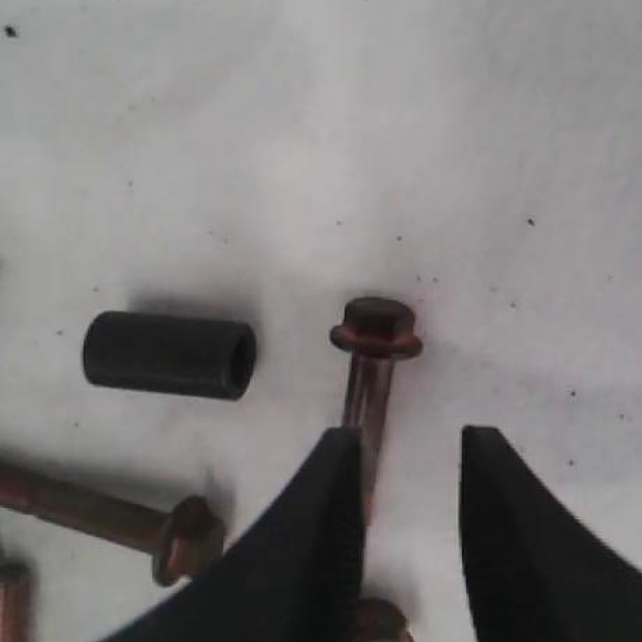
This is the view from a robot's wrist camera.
1. What's the end-to-end length of the loose sleeve? (Unit: meters) Digits only.
0.037
2. Is the loose sleeve small enough across to fit a 0.04 m opening?
Yes
3. Find the distance between the loose sleeve near (169, 353) and the copper bolt near (376, 356). (Unit: meters) Digits only.
0.045
